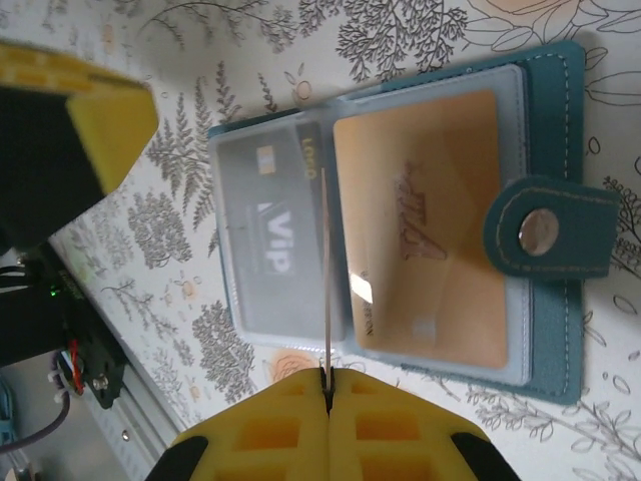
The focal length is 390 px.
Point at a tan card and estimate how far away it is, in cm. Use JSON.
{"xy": [427, 241], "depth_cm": 12.7}
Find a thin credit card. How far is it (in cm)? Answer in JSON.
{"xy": [327, 281], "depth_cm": 14.8}
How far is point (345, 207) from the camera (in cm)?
14.2
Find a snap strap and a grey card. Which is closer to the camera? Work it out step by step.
Snap strap: at (546, 231), depth ≈ 8.1 cm
Grey card: at (268, 241), depth ≈ 16.4 cm
Comparison: 8.1 < 16.4
Closer: snap strap
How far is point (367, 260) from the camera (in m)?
0.14
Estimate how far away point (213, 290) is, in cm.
22.6
